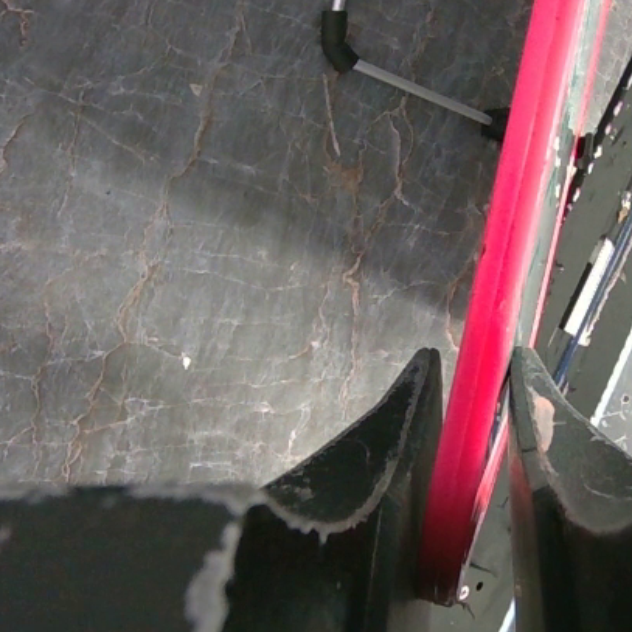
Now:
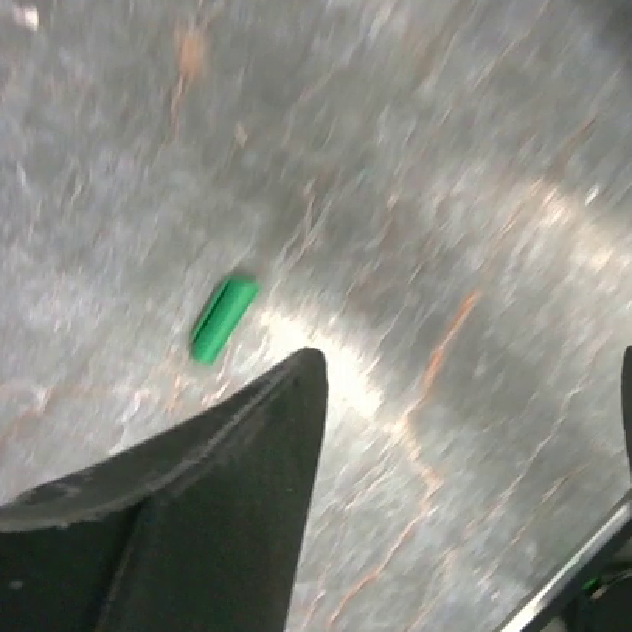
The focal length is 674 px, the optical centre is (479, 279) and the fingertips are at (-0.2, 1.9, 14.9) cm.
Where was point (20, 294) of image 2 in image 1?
out of view
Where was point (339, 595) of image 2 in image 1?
out of view
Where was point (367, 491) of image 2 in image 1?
out of view
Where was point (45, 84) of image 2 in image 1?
out of view
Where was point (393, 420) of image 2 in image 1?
out of view
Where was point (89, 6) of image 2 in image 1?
out of view
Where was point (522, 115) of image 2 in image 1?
[32, 316]
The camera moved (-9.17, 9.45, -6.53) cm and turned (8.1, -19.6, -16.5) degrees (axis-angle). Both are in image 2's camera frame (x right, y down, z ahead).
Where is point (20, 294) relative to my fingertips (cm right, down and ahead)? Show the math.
Match in image 1: out of view, so can't triangulate
Depth ≈ 26.9 cm
Right of the camera ≈ -18.5 cm
Down from the camera ≈ 0.6 cm
Offset = (right, down, depth) - fingertips = (-18.5, 0.6, 26.9) - (-0.2, 1.9, 14.9) = (-18.3, -1.3, 12.0) cm
Between the fingers? no
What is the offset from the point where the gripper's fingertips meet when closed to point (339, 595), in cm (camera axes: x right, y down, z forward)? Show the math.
Match in image 1: out of view, so can't triangulate
Depth ≈ 35.2 cm
Right of the camera ≈ -7.4 cm
Down from the camera ≈ 16.7 cm
Offset = (right, down, depth) - fingertips = (-7.4, 16.7, 35.2) - (-0.2, 1.9, 14.9) = (-7.2, 14.8, 20.3) cm
Between the fingers? no
